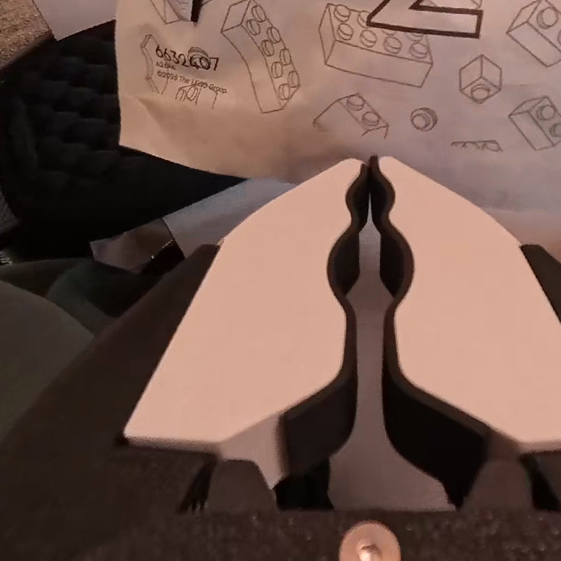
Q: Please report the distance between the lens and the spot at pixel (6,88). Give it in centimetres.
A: 27.5 centimetres
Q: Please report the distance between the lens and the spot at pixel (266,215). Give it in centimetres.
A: 10.5 centimetres
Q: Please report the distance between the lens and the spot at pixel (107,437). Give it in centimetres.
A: 7.3 centimetres
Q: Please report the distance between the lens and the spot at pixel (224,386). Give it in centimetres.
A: 7.6 centimetres
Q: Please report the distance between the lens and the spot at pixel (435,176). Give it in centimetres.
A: 13.7 centimetres
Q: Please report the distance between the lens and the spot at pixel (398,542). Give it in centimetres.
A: 5.5 centimetres
